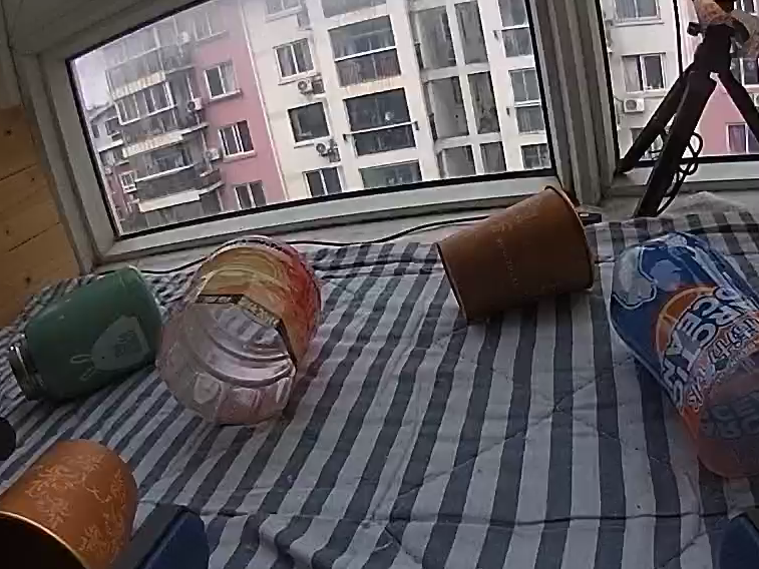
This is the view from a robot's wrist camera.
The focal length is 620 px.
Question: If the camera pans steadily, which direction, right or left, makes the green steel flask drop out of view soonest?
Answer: right

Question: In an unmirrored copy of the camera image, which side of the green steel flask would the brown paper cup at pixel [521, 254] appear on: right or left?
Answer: right

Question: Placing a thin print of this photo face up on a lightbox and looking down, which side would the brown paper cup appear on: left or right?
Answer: right

